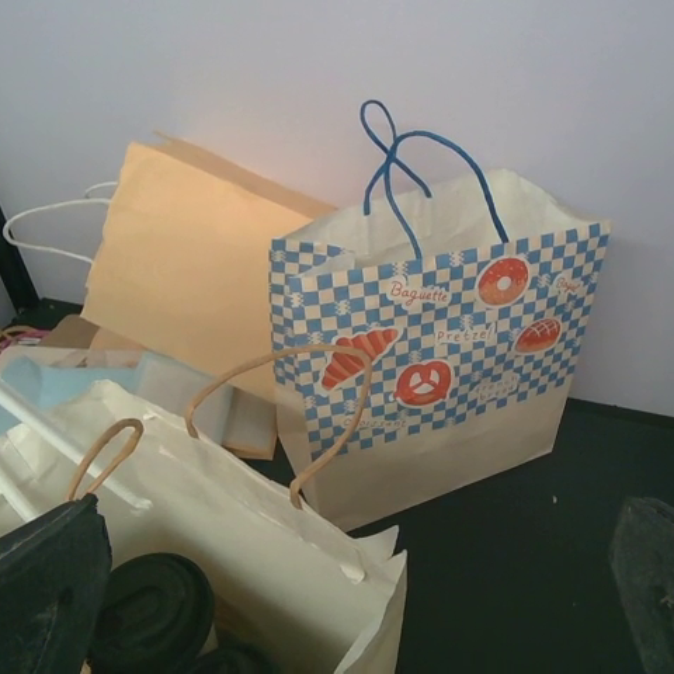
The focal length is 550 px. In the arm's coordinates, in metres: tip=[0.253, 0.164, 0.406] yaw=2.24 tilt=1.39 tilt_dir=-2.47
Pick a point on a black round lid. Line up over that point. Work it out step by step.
Black round lid: at (153, 611)
Where the gripper would land: below the picture
Offset right in the picture ≈ -0.136 m
Offset up in the picture ≈ 0.123 m
Picture right, in the arm's axes = (cos(yaw), sin(yaw)) = (cos(2.24), sin(2.24)) = (-0.620, 0.784)
Picture up, in the arm's axes = (-sin(yaw), cos(yaw)) = (-0.784, -0.620)
Move = offset right × picture right + offset up × picture up = -0.136 × (-0.620, 0.784) + 0.123 × (-0.784, -0.620) = (-0.012, -0.183) m
New position = tip + move = (0.253, 0.164) + (-0.012, -0.183) = (0.241, -0.019) m
Length of the move = √((-0.012)² + (-0.183)²) = 0.183 m
Lined up already (within 0.02 m)? 0.183 ≥ 0.02, so no
